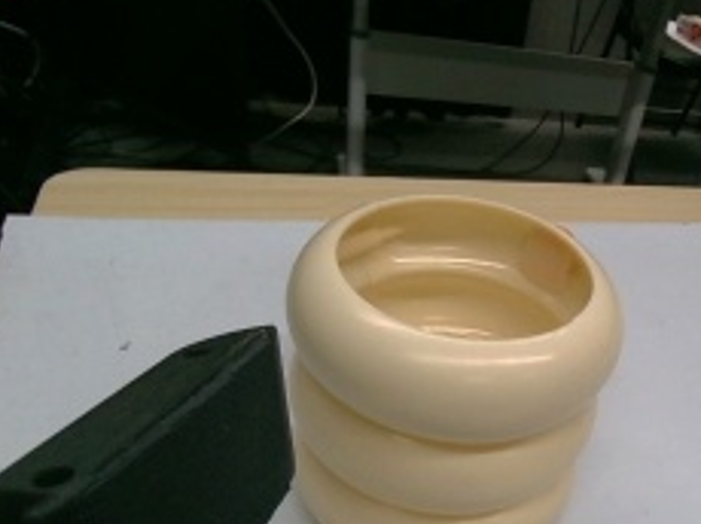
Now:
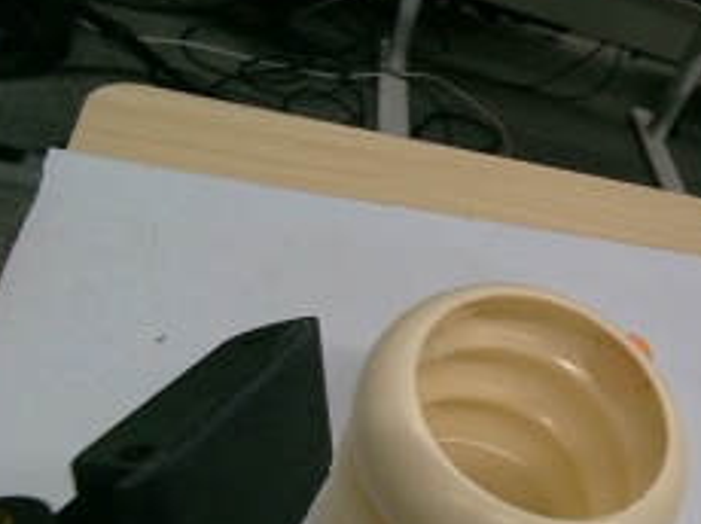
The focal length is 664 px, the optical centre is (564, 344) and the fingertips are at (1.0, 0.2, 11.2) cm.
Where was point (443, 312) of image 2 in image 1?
[358, 215]
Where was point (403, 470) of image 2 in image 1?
[339, 333]
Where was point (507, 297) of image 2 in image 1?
[423, 203]
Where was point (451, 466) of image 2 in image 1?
[382, 321]
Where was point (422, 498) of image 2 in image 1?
[364, 358]
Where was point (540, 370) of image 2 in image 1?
[478, 286]
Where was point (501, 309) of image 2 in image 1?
[425, 228]
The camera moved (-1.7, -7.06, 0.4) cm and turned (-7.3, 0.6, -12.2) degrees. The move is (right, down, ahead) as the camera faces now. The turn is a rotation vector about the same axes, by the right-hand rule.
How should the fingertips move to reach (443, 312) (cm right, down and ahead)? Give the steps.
Same point in image 1: (358, 215)
Lens distortion: small
Without the rotation = (358, 215) rotated by (7.3, -0.6, 12.2) degrees = (385, 81)
Shift in y = 81 − 312 = -231 px
Pixels from centre = 81 − 344 = -263 px
Depth = (focal length × move down − pixels from centre × move ahead) ÷ shift = (664 × (-7.06) − (-263) × 0.4) ÷ (-231) = (-4687.84 − (-105.2)) ÷ (-231) = -4582.64 ÷ (-231) = 19.8 cm
Right of the camera = (x − centre x) × depth ÷ focal length = (443 − 564) × 19.8 ÷ 664 = -3.6 cm
Down from the camera = (y − centre y) × depth ÷ focal length = (312 − 344) × 19.8 ÷ 664 = -1.0 cm
From the fingertips = (right, down, depth) − fingertips = (-3.6, -1.0, 19.8) − (1.0, 0.2, 11.2) = (-4.6, -1.2, 8.6) cm
Would closing now pinch that exact spot? no
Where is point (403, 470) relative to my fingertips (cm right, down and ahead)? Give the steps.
Same point in image 1: (339, 333)
Lens distortion: small
Without the rotation = (339, 333) rotated by (7.3, -0.6, 12.2) degrees = (344, 199)
Shift in y = 199 − 470 = -271 px
Pixels from centre = 199 − 344 = -145 px
Depth = (focal length × move down − pixels from centre × move ahead) ÷ shift = (664 × (-7.06) − (-145) × 0.4) ÷ (-271) = (-4687.84 − (-58)) ÷ (-271) = -4629.84 ÷ (-271) = 17.1 cm
Right of the camera = (x − centre x) × depth ÷ focal length = (403 − 564) × 17.1 ÷ 664 = -4.1 cm
Down from the camera = (y − centre y) × depth ÷ focal length = (470 − 344) × 17.1 ÷ 664 = 3.2 cm
From the fingertips = (right, down, depth) − fingertips = (-4.1, 3.2, 17.1) − (1.0, 0.2, 11.2) = (-5.1, 3.0, 5.9) cm
Would closing now pinch that exact spot? no
